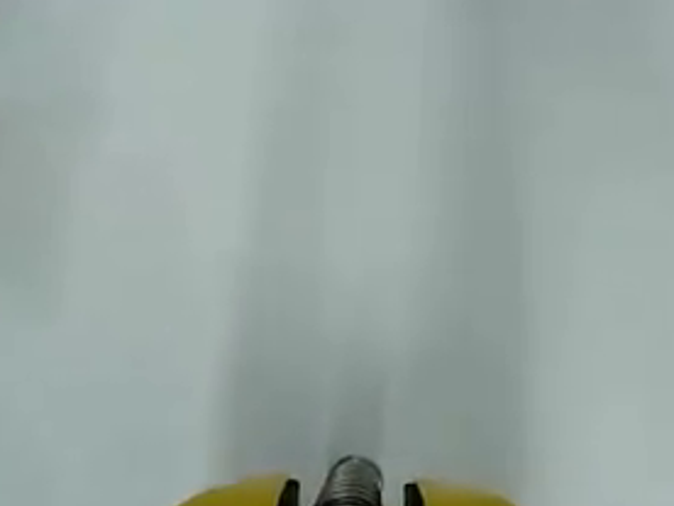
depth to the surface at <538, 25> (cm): 18
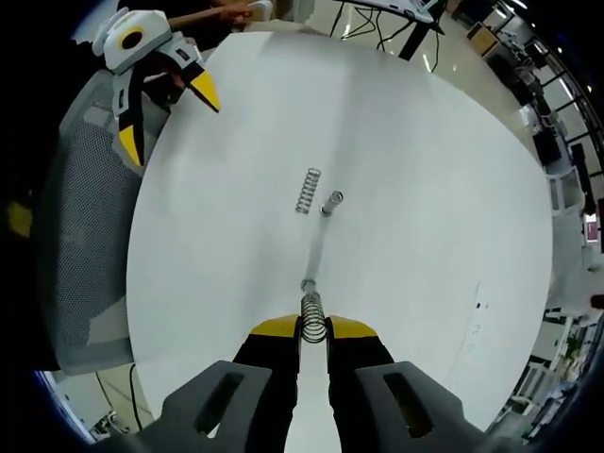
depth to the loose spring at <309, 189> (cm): 23
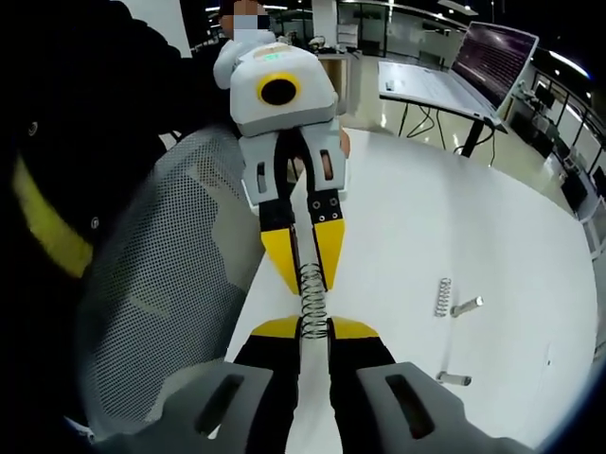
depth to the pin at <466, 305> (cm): 17
